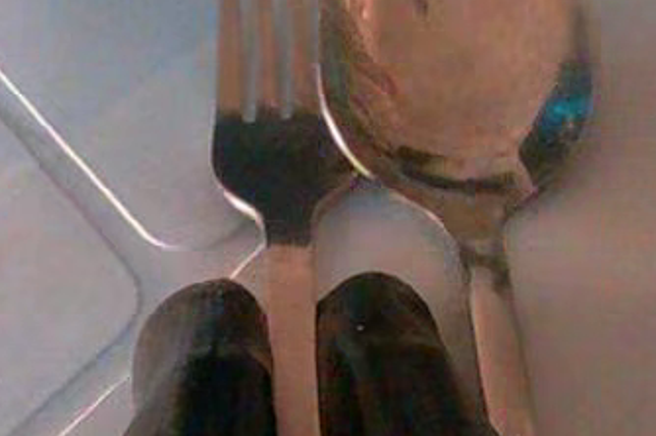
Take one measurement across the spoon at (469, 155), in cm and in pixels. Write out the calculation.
Real size ≈ 3.2 cm
Edges: (346, 155), (566, 155)
Size in the image = 566 - 346 = 220 px
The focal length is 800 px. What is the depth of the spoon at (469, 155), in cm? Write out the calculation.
Distance from the camera = focal length * real size / size in the image = 800 * 3.2 / 220 = 11.6 cm
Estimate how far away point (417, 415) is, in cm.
7.0
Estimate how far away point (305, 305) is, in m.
0.103
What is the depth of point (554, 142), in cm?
11.4
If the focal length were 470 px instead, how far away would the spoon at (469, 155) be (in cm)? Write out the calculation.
Distance from the camera = focal length * real size / size in the image = 470 * 3.2 / 220 = 6.8 cm
